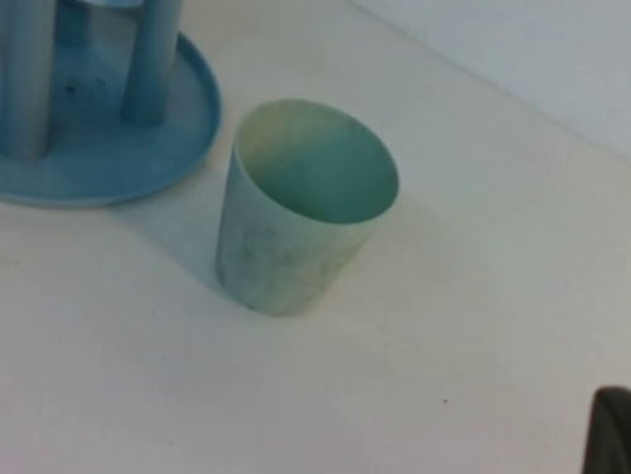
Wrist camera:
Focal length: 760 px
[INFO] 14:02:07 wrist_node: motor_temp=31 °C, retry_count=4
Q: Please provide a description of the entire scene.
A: A pale green cup stands upright and open on a whitish surface. To its left is part of a blue object with a round base and upright posts, and a dark object, probably part of the gripper, enters at the lower right edge.
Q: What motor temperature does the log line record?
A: 31 °C
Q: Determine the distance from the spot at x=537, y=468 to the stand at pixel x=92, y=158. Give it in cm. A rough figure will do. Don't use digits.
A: twenty-eight centimetres
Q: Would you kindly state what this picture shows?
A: The picture shows an empty-looking pale green cup on a light surface beside part of a blue object with a round base.
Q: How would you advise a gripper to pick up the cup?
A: Grasp it gently by the rim or the sides, using only moderate force.
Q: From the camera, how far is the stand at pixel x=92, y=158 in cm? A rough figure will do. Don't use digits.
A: forty-one centimetres
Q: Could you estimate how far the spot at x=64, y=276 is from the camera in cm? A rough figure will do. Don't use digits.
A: thirty-six centimetres
